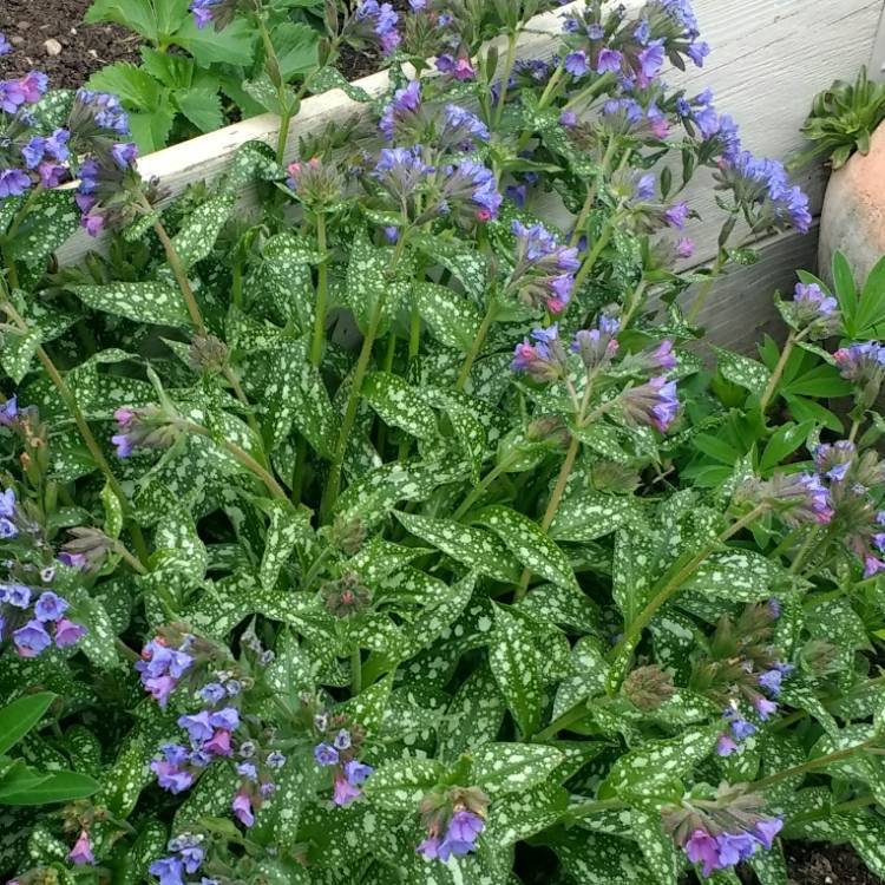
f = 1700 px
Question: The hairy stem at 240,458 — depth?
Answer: 117 cm

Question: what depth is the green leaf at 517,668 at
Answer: 120 cm

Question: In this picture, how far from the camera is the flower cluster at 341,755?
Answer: 106 cm

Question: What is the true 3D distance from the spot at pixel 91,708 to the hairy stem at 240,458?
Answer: 24 cm

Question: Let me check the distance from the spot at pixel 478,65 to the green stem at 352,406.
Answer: 33 cm

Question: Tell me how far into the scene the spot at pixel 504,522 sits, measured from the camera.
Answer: 123 cm

